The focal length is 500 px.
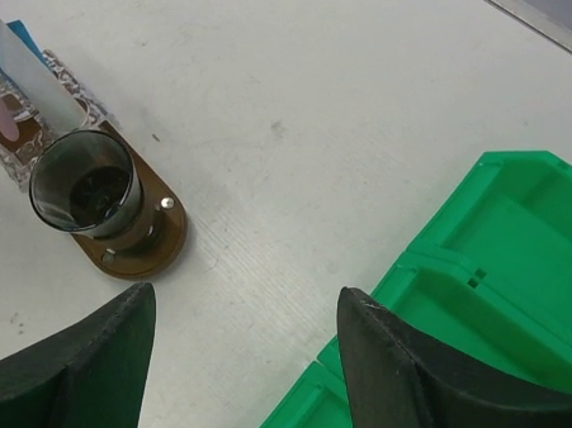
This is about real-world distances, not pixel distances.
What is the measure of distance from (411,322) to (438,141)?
0.599 ft

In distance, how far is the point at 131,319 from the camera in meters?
0.119

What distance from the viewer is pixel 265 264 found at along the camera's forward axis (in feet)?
1.550

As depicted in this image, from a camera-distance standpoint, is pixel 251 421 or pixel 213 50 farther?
pixel 213 50

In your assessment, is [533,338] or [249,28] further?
[249,28]

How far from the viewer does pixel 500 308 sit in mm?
368

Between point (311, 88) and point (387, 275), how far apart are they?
22.3cm

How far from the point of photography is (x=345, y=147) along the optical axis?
50.9 cm

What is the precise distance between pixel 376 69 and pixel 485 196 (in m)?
0.178

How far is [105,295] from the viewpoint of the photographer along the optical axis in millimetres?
472

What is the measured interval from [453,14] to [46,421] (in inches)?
22.91

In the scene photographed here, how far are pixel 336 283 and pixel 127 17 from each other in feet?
1.305

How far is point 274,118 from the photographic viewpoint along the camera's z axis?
0.526m

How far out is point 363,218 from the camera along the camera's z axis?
0.482 metres

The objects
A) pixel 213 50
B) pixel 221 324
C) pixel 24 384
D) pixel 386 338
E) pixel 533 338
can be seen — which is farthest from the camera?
pixel 213 50

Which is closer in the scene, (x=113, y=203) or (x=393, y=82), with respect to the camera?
(x=113, y=203)

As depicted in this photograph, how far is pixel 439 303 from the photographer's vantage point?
1.418ft

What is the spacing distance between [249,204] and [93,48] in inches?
10.83

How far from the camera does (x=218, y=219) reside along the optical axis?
0.491 meters

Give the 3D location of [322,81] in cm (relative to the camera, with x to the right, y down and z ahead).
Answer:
(3.8, -13.9, 53.7)

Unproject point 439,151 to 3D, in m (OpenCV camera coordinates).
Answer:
(0.149, -0.061, 0.500)

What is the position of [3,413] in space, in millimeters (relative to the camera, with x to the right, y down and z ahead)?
(-35, 24, 57)

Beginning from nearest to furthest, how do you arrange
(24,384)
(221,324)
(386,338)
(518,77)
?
(24,384) < (386,338) < (221,324) < (518,77)
